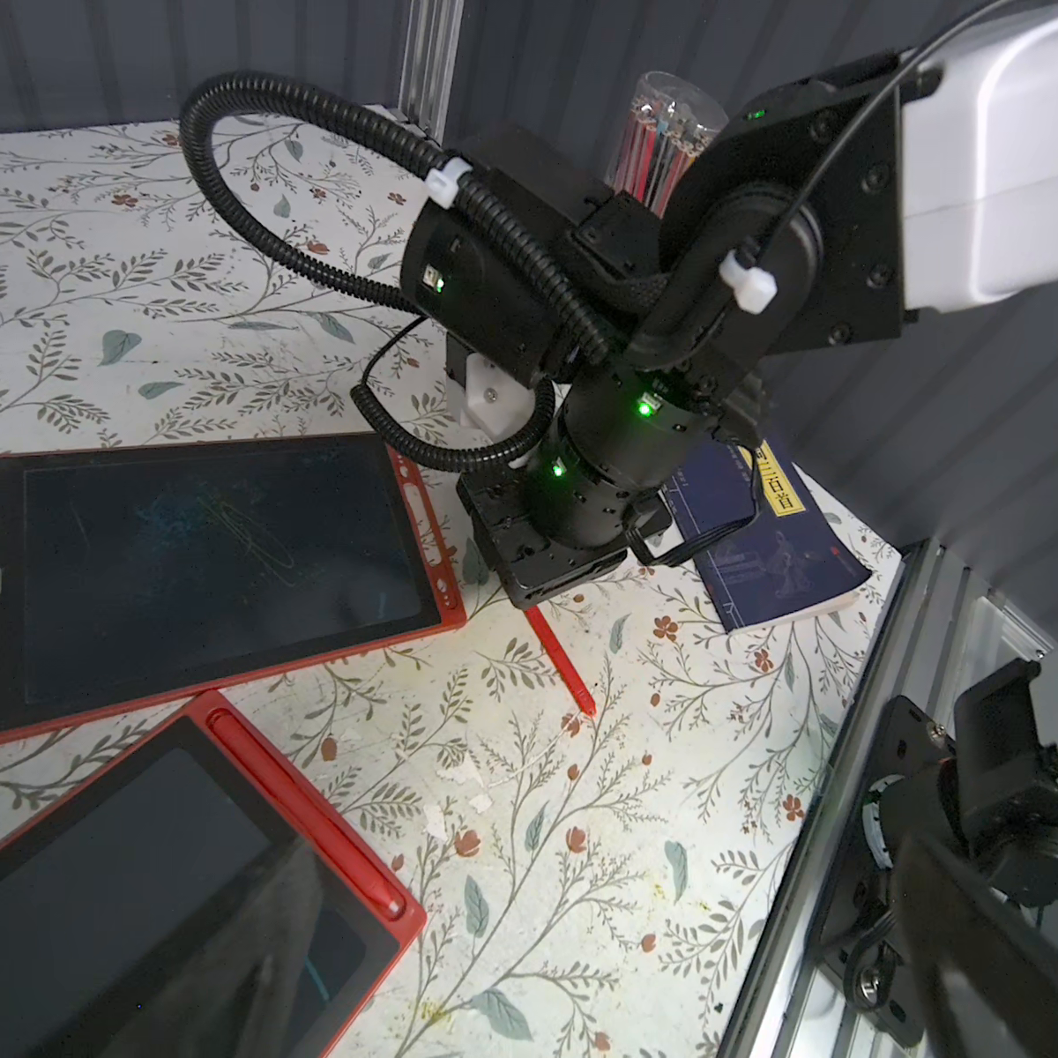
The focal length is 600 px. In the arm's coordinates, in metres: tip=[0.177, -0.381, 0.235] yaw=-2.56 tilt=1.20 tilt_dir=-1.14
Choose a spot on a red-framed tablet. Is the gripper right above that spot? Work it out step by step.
Red-framed tablet: pixel (145, 575)
Where the gripper would land: (411, 987)
Error right in the picture ≈ -0.164 m
Error up in the picture ≈ 0.152 m
Picture right, in the arm's axes = (cos(yaw), sin(yaw)) = (cos(-2.56), sin(-2.56)) = (-0.836, -0.549)
Picture up, in the arm's axes = (-sin(yaw), cos(yaw)) = (0.549, -0.836)
Move = error right · picture right + error up · picture up = -0.164 · (-0.836, -0.549) + 0.152 · (0.549, -0.836) = (0.221, -0.037) m
Target = tip + move = (0.177, -0.381) + (0.221, -0.037) = (0.398, -0.418) m
Distance to move = √(0.221² + (-0.037)²) = 0.224 m
Lined up (within 0.02 m)? 0.224 ≥ 0.02, so no
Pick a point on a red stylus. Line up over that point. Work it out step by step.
Red stylus: pixel (551, 641)
Where the gripper would land: (411, 987)
Error right in the picture ≈ 0.049 m
Error up in the picture ≈ 0.160 m
Picture right, in the arm's axes = (cos(yaw), sin(yaw)) = (cos(-2.56), sin(-2.56)) = (-0.836, -0.549)
Picture up, in the arm's axes = (-sin(yaw), cos(yaw)) = (0.549, -0.836)
Move = error right · picture right + error up · picture up = 0.049 · (-0.836, -0.549) + 0.160 · (0.549, -0.836) = (0.047, -0.161) m
Target = tip + move = (0.177, -0.381) + (0.047, -0.161) = (0.224, -0.542) m
Distance to move = √(0.047² + (-0.161)²) = 0.168 m
Lined up before moving (within 0.02 m)? 0.168 ≥ 0.02, so no
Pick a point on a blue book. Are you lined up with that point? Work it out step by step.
Blue book: pixel (780, 570)
Where the gripper would land: (411, 987)
Error right in the picture ≈ 0.226 m
Error up in the picture ≈ 0.250 m
Picture right, in the arm's axes = (cos(yaw), sin(yaw)) = (cos(-2.56), sin(-2.56)) = (-0.836, -0.549)
Picture up, in the arm's axes = (-sin(yaw), cos(yaw)) = (0.549, -0.836)
Move = error right · picture right + error up · picture up = 0.226 · (-0.836, -0.549) + 0.250 · (0.549, -0.836) = (-0.052, -0.333) m
Target = tip + move = (0.177, -0.381) + (-0.052, -0.333) = (0.125, -0.714) m
Distance to move = √((-0.052)² + (-0.333)²) = 0.337 m
Lined up (within 0.02 m)? 0.337 ≥ 0.02, so no
